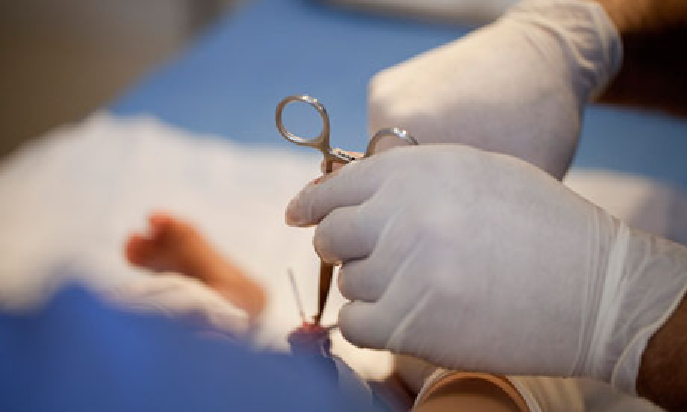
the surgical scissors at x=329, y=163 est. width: 0.06 meters
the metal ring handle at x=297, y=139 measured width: 0.02 meters
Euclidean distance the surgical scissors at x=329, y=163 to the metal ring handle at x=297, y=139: 0.02 meters
